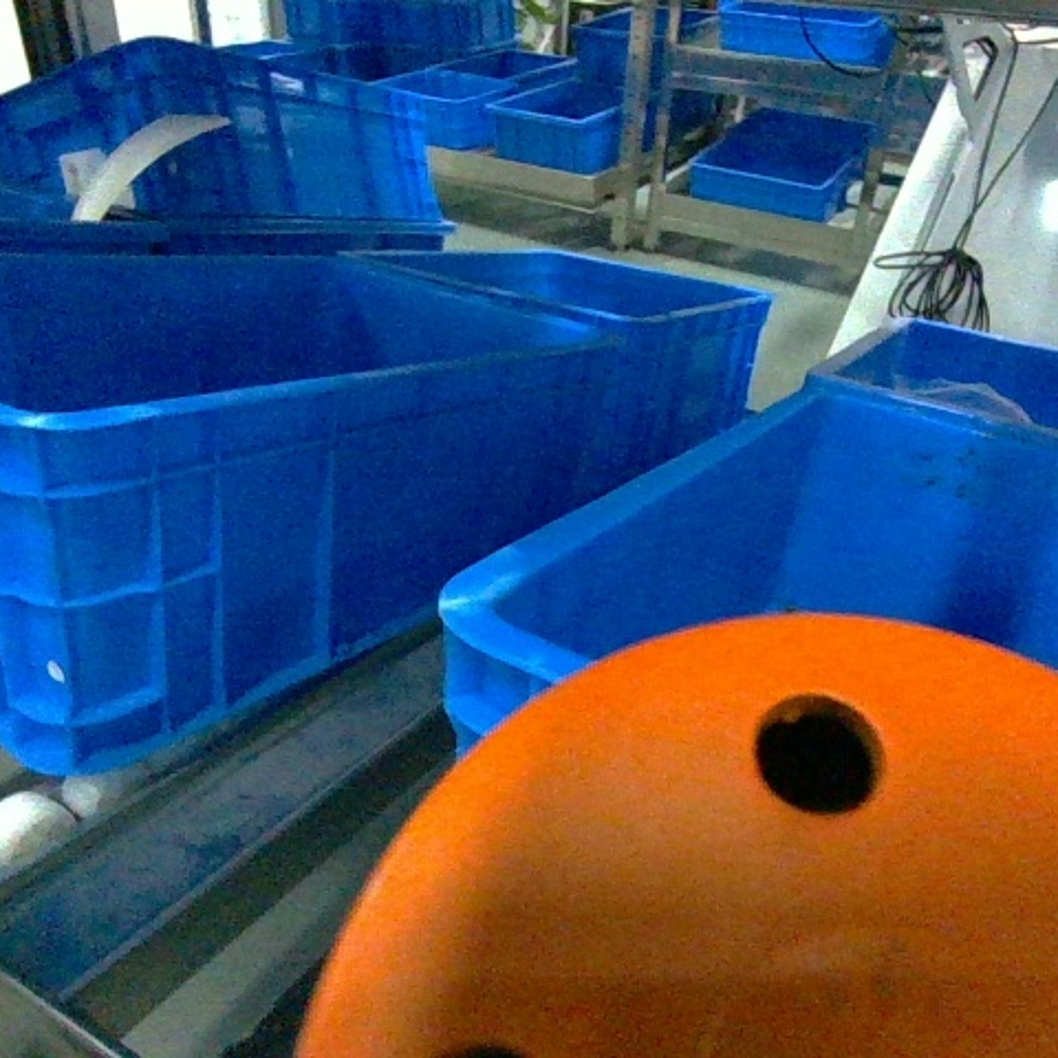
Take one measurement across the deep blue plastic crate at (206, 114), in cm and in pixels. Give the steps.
Real span ≈ 15.8 cm
Edges: (205, 215), (208, 50)
Apparent span = √((208 - 205)² + (215 - 50)²) = 165 px
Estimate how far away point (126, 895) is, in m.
0.306
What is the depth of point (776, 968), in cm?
7.5
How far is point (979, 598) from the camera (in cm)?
57.2
